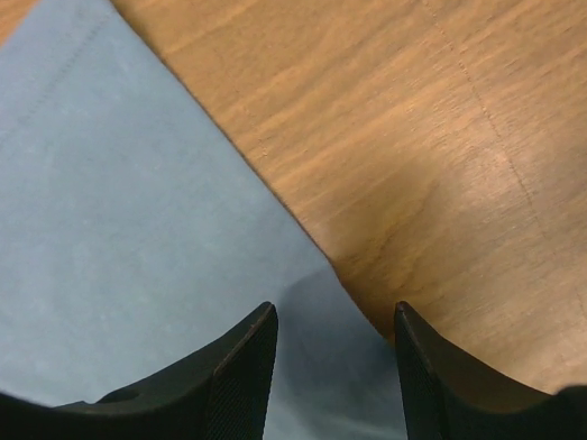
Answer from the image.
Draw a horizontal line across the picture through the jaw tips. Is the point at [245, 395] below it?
yes
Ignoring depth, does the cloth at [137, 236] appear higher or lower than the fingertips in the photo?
higher
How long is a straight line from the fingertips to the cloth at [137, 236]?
roughly 3.1 inches
